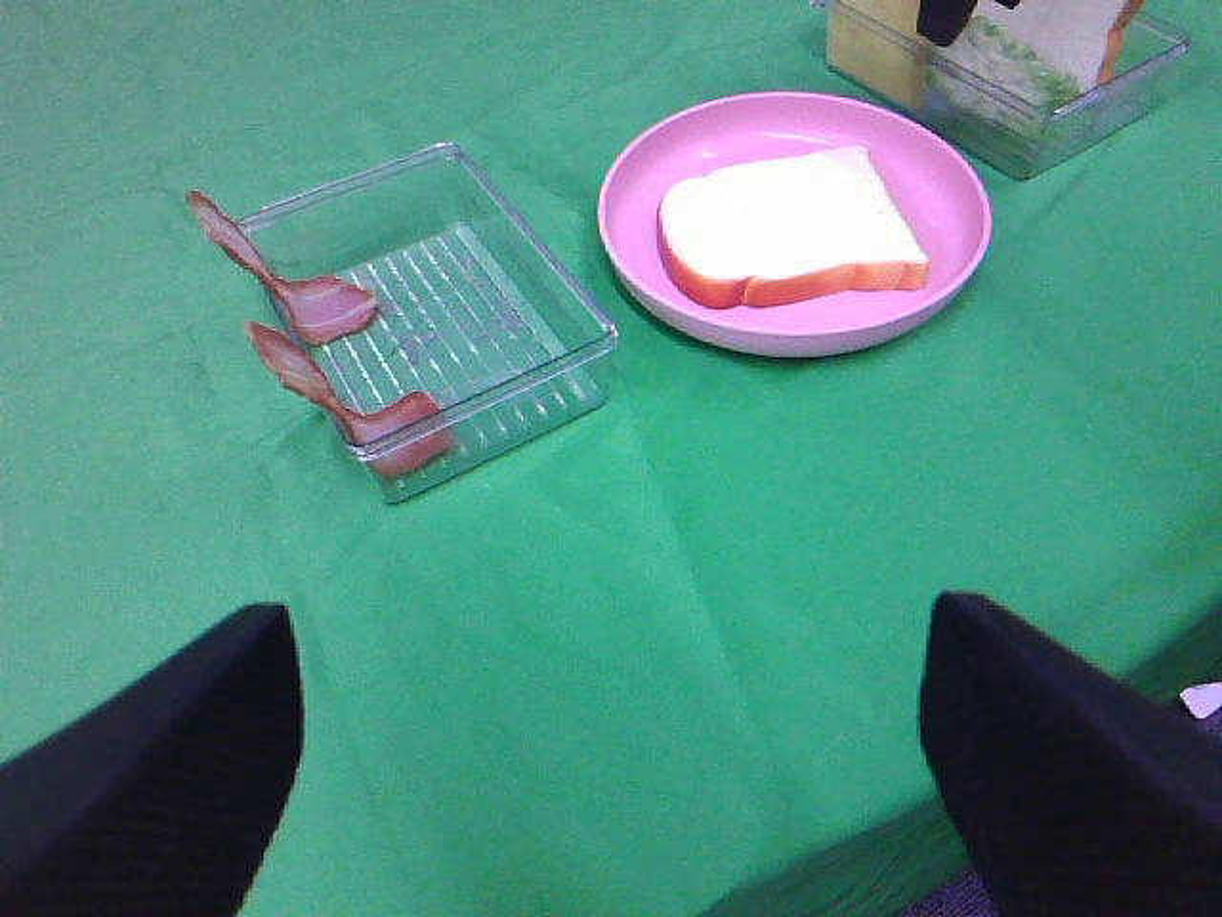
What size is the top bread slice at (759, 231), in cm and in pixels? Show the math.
Physical size: about 13.2 cm
Edge pixels: (658, 243), (901, 215)
Size in the image = sqrt((901 - 658)^2 + (243 - 215)^2) = 245 px
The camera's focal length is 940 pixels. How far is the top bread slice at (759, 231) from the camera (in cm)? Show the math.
Distance from the camera = focal length * physical size / size in the image = 940 * 13.2 / 245 = 50.6 cm
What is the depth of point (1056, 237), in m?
0.529
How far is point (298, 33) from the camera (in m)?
0.731
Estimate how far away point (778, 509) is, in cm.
42.3
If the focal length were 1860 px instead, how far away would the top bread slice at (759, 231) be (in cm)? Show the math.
Distance from the camera = focal length * physical size / size in the image = 1860 * 13.2 / 245 = 100.2 cm
